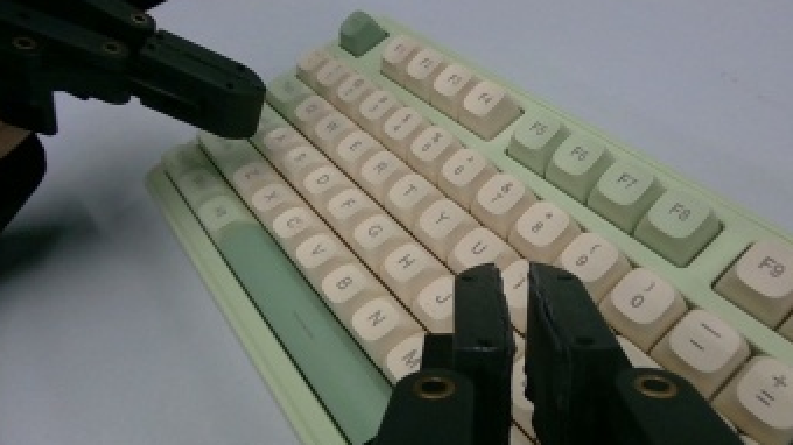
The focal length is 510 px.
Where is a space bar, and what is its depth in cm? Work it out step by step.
Position in the image: (351, 385)
Edge pixels: (283, 344), (328, 312)
Apparent size = √((328 - 283)² + (344 - 312)²) = 55 px
True size ≈ 1.7 cm
Depth = focal length · true size / apparent size = 510 · 1.7 / 55 = 15.8 cm
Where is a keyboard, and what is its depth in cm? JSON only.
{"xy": [411, 173], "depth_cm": 18.6}
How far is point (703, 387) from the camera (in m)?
0.124
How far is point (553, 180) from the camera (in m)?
0.171
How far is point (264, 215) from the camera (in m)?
0.191
